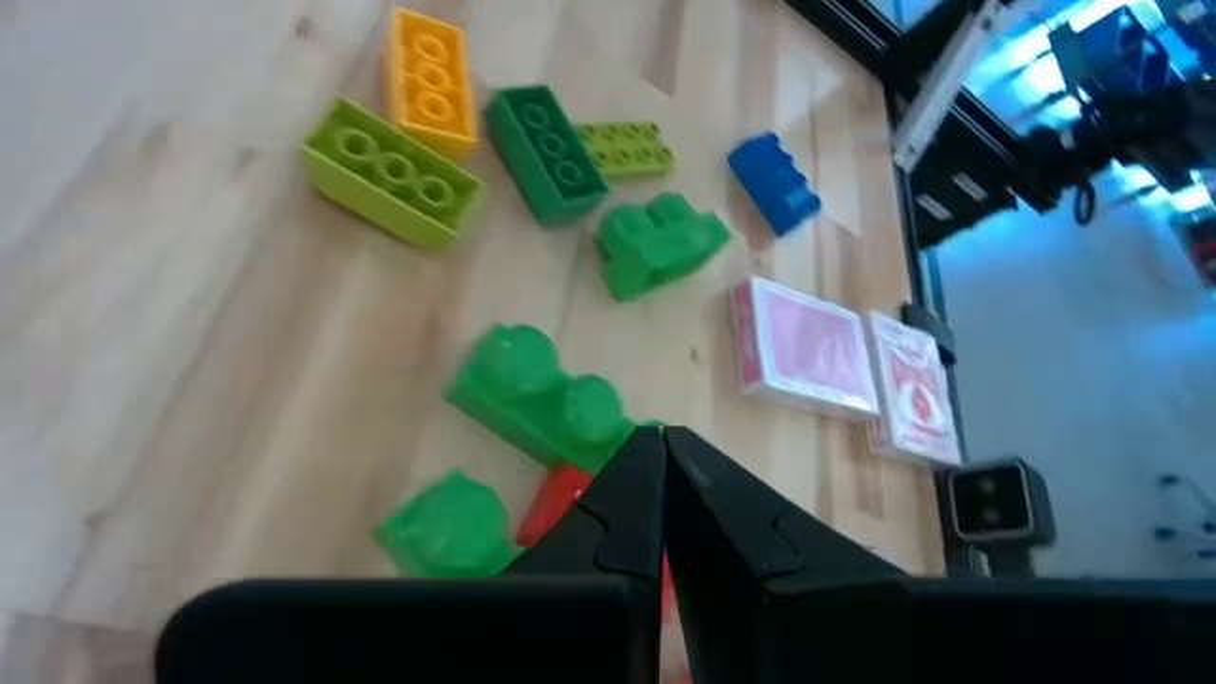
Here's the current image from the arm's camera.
width of the small blue brick at (x=770, y=177)? Reply in plain English. I'd estimate 3.3 cm.
How long is it, the small blue brick at (x=770, y=177)? Reply in plain English. That's around 6.2 cm.
